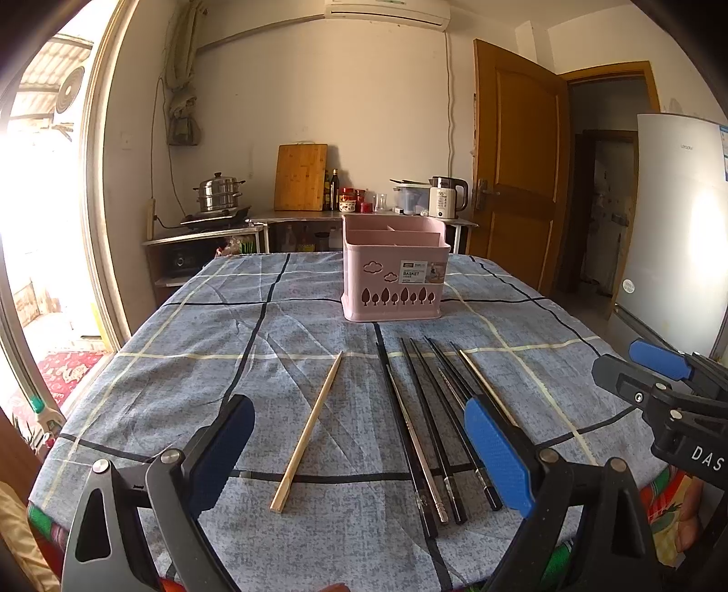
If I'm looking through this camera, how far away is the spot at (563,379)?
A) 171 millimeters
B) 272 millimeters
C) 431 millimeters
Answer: B
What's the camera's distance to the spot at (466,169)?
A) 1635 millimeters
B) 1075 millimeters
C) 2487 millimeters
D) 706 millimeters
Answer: A
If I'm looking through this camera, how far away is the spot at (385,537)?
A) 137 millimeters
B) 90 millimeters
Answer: A
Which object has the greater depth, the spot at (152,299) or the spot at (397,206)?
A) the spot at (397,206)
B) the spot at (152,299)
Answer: A
